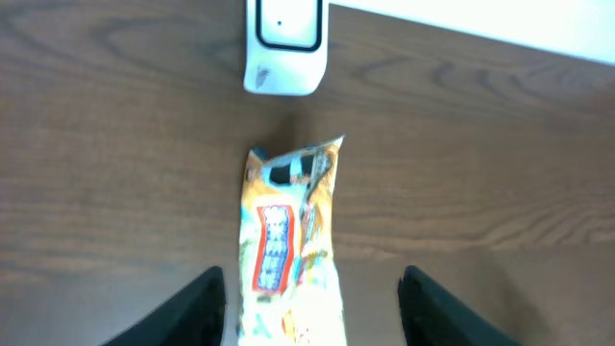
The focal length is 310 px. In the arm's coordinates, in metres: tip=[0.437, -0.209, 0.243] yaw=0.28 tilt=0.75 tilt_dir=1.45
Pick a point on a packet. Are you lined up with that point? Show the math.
Packet: pixel (286, 230)
Where the gripper would land if it went straight down: (225, 255)
Gap right in the picture ≈ 0.048 m
Gap up in the picture ≈ 0.026 m
Picture right, in the arm's axes = (cos(yaw), sin(yaw)) = (cos(0.28), sin(0.28)) = (0.961, 0.276)
Picture up, in the arm's axes = (-sin(yaw), cos(yaw)) = (-0.276, 0.961)
Move = gap right * picture right + gap up * picture up = 0.048 * (0.961, 0.276) + 0.026 * (-0.276, 0.961) = (0.039, 0.038) m
New position = tip + move = (0.437, -0.209) + (0.039, 0.038) = (0.476, -0.171) m
Distance to move = sqrt(0.039^2 + 0.038^2) = 0.054 m
Lined up (within 0.02 m)? 0.054 >= 0.02, so no
